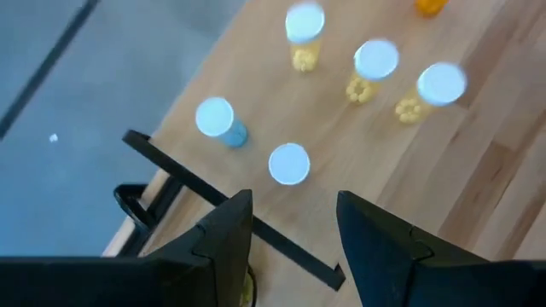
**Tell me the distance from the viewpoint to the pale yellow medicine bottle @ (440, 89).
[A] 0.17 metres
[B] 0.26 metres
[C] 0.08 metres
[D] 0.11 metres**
A

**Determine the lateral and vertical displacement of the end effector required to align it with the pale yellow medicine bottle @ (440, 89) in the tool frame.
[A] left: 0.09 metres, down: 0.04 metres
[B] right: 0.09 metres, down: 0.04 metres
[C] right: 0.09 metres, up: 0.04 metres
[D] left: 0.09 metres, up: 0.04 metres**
C

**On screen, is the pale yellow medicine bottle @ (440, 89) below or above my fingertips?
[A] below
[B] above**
B

